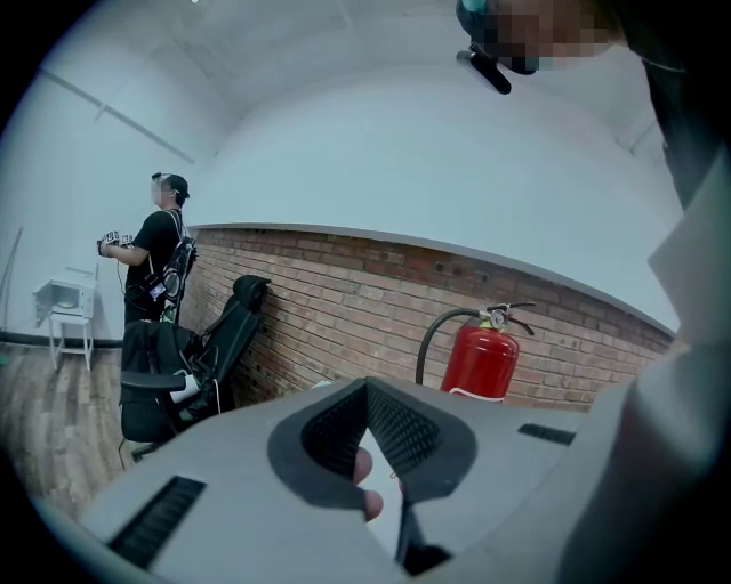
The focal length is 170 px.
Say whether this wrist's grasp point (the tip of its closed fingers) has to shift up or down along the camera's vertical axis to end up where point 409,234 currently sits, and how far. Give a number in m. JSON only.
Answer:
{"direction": "up", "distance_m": 0.266}

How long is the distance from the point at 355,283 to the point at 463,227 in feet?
1.633

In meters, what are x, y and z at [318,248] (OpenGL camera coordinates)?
(-0.243, 0.235, -0.871)

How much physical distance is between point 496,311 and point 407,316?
439 millimetres

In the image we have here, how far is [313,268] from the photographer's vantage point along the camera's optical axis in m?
0.862

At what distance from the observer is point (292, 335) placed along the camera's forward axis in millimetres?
842

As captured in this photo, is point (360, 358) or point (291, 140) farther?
point (291, 140)

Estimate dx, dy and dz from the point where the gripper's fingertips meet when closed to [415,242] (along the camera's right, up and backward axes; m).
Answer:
(0.190, 0.251, -0.536)

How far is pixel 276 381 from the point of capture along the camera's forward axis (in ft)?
2.742

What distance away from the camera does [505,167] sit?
504mm

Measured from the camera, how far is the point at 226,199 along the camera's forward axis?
1010mm

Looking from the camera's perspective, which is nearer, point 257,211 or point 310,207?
point 310,207

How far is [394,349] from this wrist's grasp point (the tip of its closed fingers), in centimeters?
62.9

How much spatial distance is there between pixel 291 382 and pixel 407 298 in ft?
2.380

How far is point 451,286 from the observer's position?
671 mm

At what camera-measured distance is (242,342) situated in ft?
2.008

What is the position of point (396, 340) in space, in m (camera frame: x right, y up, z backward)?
(0.135, -0.201, -0.702)

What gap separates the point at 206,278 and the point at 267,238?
789 millimetres

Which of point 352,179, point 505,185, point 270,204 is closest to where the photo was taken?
point 505,185

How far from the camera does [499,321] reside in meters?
0.270

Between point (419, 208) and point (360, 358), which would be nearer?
point (419, 208)

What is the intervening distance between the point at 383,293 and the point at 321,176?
2.151 ft

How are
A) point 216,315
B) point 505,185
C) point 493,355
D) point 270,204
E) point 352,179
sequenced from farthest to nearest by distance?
point 216,315, point 270,204, point 352,179, point 505,185, point 493,355

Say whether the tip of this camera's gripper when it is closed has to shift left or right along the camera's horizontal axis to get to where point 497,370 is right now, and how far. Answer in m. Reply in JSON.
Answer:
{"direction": "right", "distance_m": 0.220}

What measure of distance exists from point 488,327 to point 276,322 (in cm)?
93.6

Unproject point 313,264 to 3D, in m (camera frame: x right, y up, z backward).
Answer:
(-0.264, 0.149, -0.866)

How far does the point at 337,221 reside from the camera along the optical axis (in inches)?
27.01
